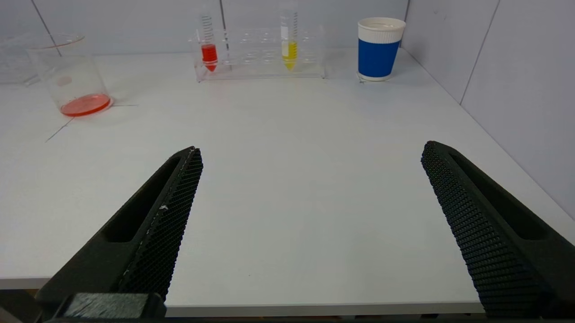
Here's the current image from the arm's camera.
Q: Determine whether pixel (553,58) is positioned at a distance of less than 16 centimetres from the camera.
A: no
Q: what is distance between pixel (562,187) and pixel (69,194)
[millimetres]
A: roughly 499 millimetres
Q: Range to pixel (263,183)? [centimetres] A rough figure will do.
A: roughly 32 centimetres
